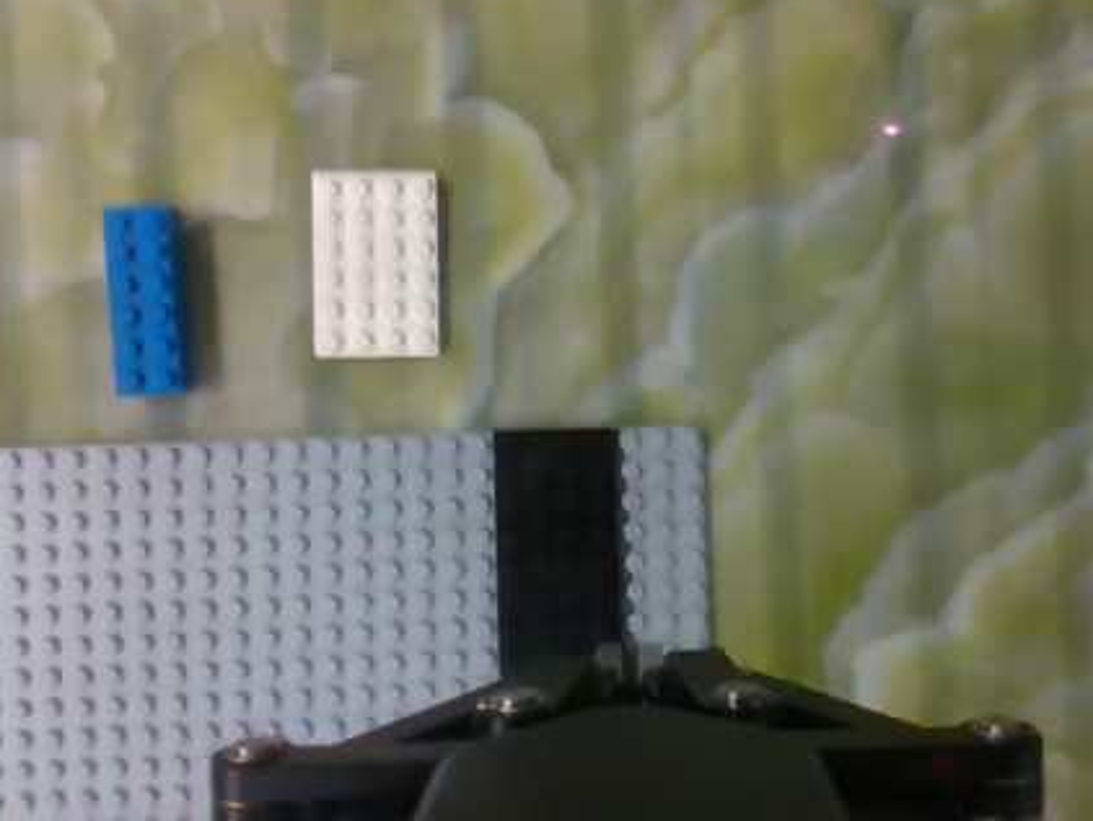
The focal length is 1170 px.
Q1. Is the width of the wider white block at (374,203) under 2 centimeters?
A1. No

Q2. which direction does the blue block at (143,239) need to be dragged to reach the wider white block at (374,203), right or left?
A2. Right

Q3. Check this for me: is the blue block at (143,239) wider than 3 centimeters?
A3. No

